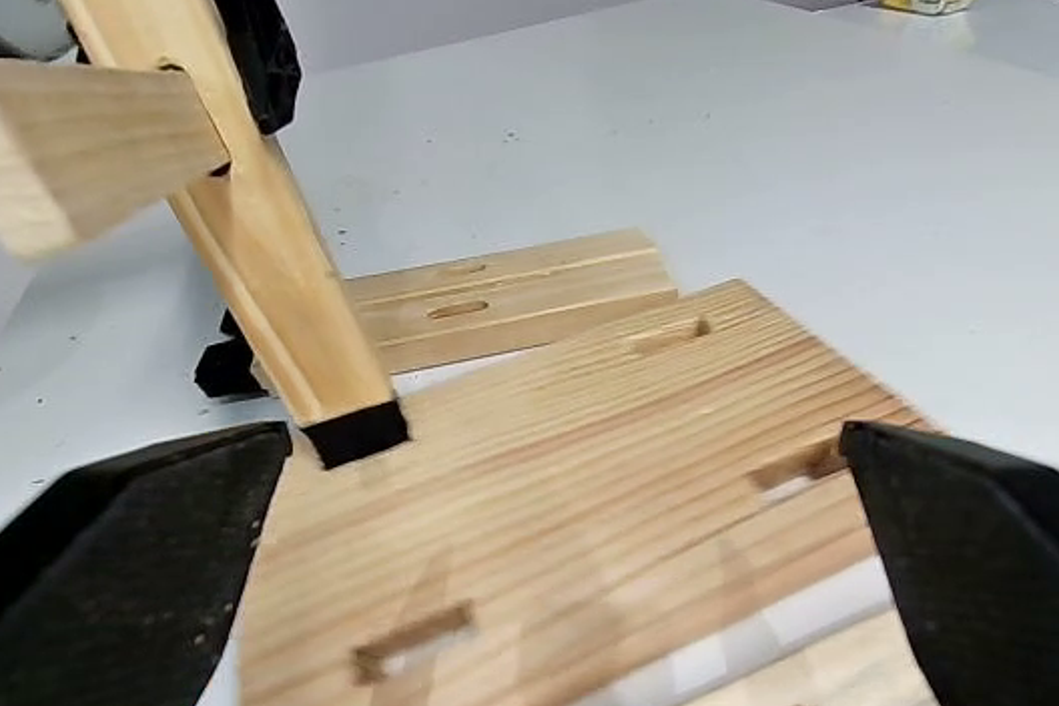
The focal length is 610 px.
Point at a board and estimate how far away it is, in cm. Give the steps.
Pixel: (600, 498)
Edge pixels: (241, 673), (858, 369)
Size in the image = √((858 − 241)² + (673 − 369)²) = 688 px
Real size ≈ 22.7 cm
Distance from the camera = focal length × real size / size in the image = 610 × 22.7 / 688 = 20.1 cm
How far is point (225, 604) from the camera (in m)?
0.080
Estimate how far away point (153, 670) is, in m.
0.066
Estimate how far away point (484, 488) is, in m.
0.212
